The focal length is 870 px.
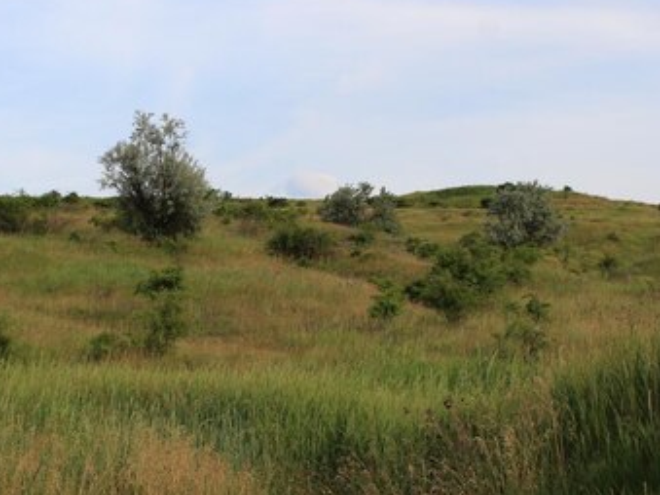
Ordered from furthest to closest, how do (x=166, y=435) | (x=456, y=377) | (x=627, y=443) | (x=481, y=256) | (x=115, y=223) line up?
(x=115, y=223) → (x=481, y=256) → (x=456, y=377) → (x=166, y=435) → (x=627, y=443)

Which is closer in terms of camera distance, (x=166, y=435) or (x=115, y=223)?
(x=166, y=435)

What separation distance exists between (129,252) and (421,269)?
10249 mm

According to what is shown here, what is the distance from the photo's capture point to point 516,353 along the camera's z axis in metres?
12.9

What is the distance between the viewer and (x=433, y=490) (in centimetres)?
553

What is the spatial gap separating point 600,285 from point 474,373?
19.3 metres

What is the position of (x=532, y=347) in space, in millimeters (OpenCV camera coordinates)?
(3071, 1531, 13433)

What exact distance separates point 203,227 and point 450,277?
1692cm

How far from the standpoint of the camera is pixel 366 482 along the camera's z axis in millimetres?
6259

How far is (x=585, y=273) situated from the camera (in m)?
34.5

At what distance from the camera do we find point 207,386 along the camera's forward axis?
33.4 ft

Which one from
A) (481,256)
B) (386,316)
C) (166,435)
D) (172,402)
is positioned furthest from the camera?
(481,256)

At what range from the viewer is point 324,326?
58.7 feet

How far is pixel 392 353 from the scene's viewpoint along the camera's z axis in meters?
14.4

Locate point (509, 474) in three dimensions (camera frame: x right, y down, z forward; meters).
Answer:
(1.12, 1.42, 5.50)

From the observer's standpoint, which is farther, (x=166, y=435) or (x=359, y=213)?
(x=359, y=213)

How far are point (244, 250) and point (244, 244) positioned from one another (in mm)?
1643

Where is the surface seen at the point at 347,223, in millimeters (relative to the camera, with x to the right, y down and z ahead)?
(1025, -1465, 52720)

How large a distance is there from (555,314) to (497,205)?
30049mm

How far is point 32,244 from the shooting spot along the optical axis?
28.6 meters

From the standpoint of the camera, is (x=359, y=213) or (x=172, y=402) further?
(x=359, y=213)

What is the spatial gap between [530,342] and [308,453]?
22.1 feet

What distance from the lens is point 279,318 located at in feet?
62.1
